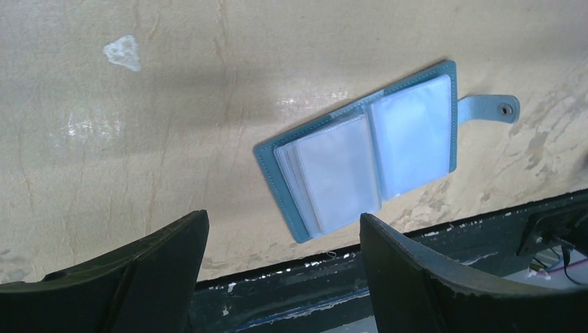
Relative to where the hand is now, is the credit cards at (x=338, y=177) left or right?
right
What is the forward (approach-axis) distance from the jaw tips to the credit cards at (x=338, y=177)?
6.3 centimeters
